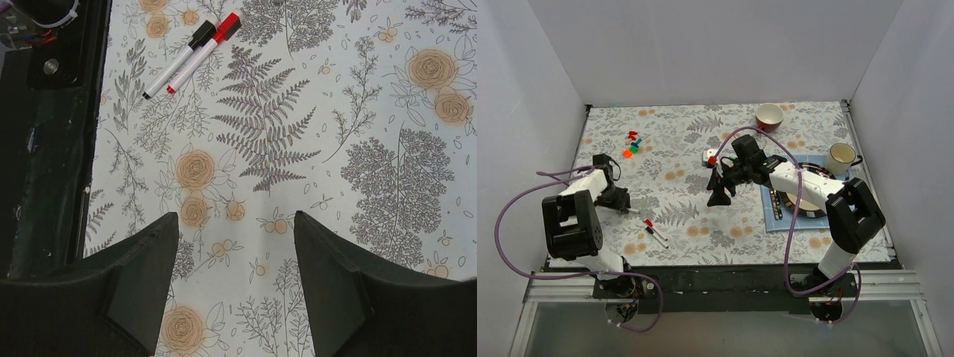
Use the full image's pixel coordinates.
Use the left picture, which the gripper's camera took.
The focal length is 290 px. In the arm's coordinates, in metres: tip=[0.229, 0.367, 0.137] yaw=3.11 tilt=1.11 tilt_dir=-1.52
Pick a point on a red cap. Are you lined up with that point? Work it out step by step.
Red cap: pixel (228, 26)
Going straight down, the gripper lands at: (259, 233)
Gap right in the image ≈ -0.028 m
Gap up in the image ≈ 0.206 m
Image right, in the arm's axes = (cos(yaw), sin(yaw)) = (cos(3.11), sin(3.11)) = (-1.000, 0.032)
Image up, in the arm's axes = (-sin(yaw), cos(yaw)) = (-0.032, -1.000)
Move = gap right · image right + gap up · image up = -0.028 · (-1.000, 0.032) + 0.206 · (-0.032, -1.000) = (0.021, -0.207) m
Target = tip + move = (0.229, 0.367) + (0.021, -0.207) = (0.250, 0.160) m
Distance to move = √(0.021² + (-0.207)²) = 0.208 m
Lined up (within 0.02 m)? 0.208 ≥ 0.02, so no
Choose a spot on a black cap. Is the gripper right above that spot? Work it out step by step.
Black cap: pixel (201, 33)
Going straight down, the gripper lands at: (259, 233)
Gap right in the image ≈ -0.055 m
Gap up in the image ≈ 0.202 m
Image right, in the arm's axes = (cos(yaw), sin(yaw)) = (cos(3.11), sin(3.11)) = (-1.000, 0.032)
Image up, in the arm's axes = (-sin(yaw), cos(yaw)) = (-0.032, -1.000)
Move = gap right · image right + gap up · image up = -0.055 · (-1.000, 0.032) + 0.202 · (-0.032, -1.000) = (0.049, -0.204) m
Target = tip + move = (0.229, 0.367) + (0.049, -0.204) = (0.278, 0.163) m
Distance to move = √(0.049² + (-0.204)²) = 0.210 m
Lined up (within 0.02 m)? 0.210 ≥ 0.02, so no
